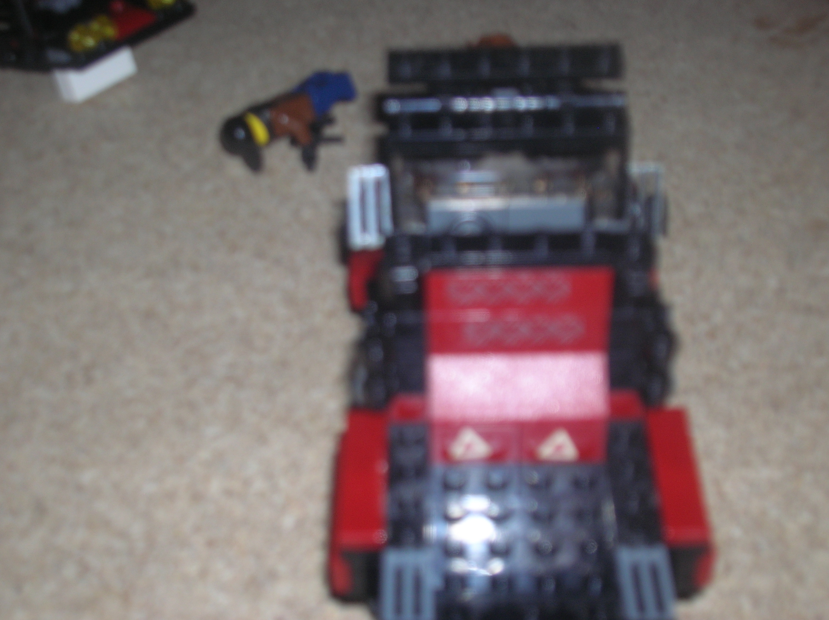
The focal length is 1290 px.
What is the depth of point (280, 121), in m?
0.355
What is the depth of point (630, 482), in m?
0.231
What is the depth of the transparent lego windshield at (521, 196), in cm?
24.9
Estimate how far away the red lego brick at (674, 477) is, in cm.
23.5
